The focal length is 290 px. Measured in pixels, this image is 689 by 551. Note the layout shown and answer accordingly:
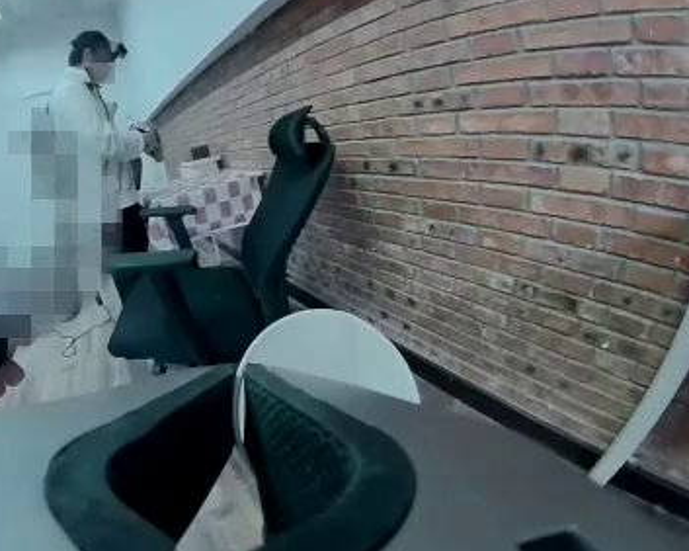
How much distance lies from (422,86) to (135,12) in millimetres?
2922

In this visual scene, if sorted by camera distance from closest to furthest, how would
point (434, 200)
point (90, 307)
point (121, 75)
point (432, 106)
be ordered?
point (432, 106) < point (434, 200) < point (90, 307) < point (121, 75)

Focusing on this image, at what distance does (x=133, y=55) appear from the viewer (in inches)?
80.51

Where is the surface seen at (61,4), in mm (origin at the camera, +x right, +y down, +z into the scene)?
(-2997, -3121, 1409)

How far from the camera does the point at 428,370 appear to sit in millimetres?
1163

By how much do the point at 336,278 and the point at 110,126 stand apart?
134.8 centimetres

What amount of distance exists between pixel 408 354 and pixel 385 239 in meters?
0.47

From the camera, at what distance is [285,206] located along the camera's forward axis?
87.4 cm

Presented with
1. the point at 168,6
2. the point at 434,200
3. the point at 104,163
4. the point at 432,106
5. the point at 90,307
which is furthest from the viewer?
the point at 90,307

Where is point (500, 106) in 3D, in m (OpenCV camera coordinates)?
(0.391, -0.369, 0.633)

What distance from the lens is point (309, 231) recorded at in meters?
1.40

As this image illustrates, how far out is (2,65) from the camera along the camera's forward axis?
1.30 m

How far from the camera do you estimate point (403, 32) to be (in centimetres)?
67.3

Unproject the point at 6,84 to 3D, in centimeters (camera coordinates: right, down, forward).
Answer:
(-376.5, -216.2, 143.6)

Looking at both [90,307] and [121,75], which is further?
[121,75]

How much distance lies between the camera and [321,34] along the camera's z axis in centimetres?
82.7

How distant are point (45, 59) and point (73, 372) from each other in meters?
3.76

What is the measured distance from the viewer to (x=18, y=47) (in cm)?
134.6

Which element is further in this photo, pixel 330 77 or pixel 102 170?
pixel 102 170

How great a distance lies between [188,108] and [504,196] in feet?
7.46

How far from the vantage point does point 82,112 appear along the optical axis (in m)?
0.85

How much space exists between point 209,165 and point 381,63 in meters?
1.35

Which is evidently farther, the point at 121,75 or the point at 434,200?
the point at 121,75
